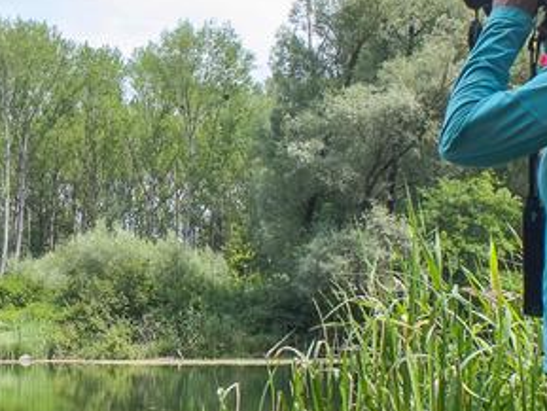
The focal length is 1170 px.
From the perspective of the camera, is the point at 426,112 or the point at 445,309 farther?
the point at 426,112

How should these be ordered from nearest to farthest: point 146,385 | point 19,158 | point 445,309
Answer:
point 445,309
point 146,385
point 19,158

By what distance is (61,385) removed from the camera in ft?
52.8

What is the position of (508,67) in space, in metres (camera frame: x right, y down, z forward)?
(0.36, -0.22, 1.89)

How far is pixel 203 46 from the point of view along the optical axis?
42355 millimetres

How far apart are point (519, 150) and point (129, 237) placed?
24.4 metres

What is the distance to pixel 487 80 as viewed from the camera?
184cm

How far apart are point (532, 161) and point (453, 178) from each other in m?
19.3

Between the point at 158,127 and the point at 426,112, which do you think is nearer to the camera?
the point at 426,112

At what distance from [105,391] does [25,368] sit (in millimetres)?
5665

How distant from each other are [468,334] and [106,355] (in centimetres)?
2025

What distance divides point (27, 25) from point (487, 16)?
3791cm

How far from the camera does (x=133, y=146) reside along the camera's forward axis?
41.6m

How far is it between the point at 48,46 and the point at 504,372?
3675cm

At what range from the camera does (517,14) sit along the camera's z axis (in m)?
1.90

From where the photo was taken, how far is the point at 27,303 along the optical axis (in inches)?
975

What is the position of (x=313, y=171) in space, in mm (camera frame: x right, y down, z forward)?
(738, -646, 22367)

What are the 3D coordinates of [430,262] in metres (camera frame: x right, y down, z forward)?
(0.41, 0.15, 3.13)

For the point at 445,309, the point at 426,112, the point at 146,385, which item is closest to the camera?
the point at 445,309

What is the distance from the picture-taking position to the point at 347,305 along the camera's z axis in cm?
347

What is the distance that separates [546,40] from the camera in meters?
1.97

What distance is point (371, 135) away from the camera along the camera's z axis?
21.4 metres

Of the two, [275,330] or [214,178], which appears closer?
[275,330]
